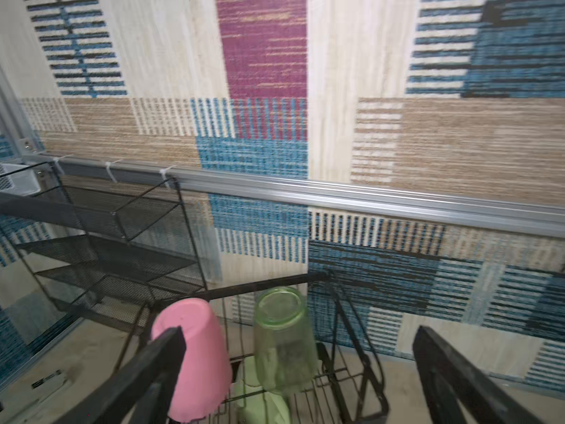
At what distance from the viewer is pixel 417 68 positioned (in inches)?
12.38

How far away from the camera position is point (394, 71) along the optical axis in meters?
0.324

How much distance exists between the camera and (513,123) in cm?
30.8

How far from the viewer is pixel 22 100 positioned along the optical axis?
0.533 meters

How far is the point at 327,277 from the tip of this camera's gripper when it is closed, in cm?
32.5

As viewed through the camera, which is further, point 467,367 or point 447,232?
point 447,232

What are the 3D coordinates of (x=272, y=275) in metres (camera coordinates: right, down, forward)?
(-0.022, 0.140, 0.566)

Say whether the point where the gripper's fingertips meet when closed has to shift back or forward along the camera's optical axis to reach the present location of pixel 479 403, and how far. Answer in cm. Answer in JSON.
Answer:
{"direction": "back", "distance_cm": 3.4}

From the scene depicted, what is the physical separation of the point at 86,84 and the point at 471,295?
0.821m

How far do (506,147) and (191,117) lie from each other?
0.506m

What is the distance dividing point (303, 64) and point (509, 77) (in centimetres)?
27.4

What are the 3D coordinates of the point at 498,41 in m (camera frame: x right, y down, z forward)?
(0.269, -0.198, 0.277)

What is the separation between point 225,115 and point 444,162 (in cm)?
36.7

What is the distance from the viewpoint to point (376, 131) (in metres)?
0.367

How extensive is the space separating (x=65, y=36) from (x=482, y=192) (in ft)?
2.445

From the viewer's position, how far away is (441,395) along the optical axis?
0.260ft

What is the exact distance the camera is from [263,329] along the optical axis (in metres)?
0.286

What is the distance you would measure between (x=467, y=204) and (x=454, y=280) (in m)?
0.203

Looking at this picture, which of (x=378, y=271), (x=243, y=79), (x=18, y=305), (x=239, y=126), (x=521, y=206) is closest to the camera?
(x=521, y=206)

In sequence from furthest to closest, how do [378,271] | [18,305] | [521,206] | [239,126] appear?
[18,305], [378,271], [239,126], [521,206]

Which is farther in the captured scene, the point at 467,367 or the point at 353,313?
the point at 353,313

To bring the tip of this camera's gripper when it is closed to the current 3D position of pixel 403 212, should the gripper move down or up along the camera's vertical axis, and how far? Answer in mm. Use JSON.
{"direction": "up", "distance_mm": 49}

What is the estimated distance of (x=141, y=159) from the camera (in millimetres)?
515

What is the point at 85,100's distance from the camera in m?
0.488

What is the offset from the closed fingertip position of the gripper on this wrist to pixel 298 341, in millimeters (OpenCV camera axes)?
(13, 93, 188)

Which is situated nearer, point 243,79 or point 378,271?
point 243,79

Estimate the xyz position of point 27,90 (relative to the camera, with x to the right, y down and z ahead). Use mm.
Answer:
(-517, -230, 518)
